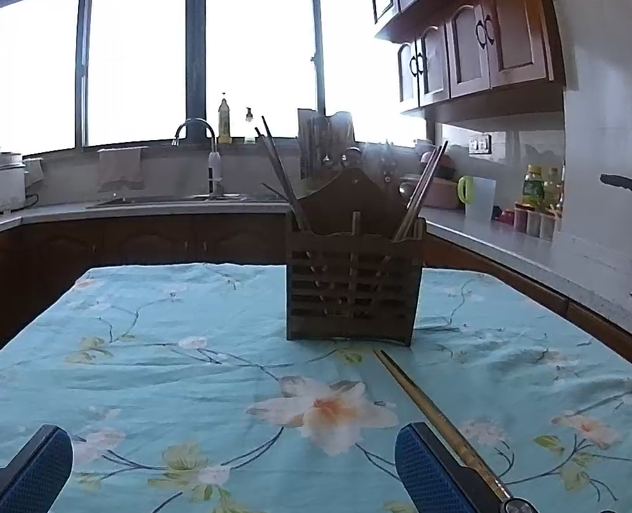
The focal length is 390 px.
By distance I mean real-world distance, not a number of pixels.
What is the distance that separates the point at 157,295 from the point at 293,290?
0.232 metres

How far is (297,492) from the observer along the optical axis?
7.86 inches

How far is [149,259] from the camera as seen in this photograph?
4.396 ft

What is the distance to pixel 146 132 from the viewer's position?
1.912 meters

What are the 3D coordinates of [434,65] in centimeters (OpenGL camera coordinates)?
(55.3, 83.7, -154.1)

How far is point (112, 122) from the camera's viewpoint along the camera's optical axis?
1865 millimetres

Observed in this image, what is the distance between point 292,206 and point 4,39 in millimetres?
2507

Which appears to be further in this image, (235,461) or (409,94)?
(409,94)

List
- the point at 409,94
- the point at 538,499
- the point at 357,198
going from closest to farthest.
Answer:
the point at 538,499 → the point at 357,198 → the point at 409,94

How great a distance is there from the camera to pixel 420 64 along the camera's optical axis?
1.655 metres

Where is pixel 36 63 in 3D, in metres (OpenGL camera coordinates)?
(-1.510, 1.217, -1.678)

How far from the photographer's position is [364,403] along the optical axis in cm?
30.2

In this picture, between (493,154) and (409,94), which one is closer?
(493,154)

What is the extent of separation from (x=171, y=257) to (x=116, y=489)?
1.256 m

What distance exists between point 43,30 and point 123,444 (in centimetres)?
250.3

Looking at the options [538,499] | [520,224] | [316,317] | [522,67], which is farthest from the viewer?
[520,224]

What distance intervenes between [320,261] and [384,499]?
9.79 inches

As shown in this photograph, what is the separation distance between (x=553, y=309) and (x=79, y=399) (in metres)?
0.722

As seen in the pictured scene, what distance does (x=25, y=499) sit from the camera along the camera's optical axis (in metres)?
0.057

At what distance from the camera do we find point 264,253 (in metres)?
1.416

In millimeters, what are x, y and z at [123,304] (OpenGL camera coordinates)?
(-255, -61, -477)

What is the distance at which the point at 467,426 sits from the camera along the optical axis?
27.5 centimetres

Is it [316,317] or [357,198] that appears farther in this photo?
[357,198]
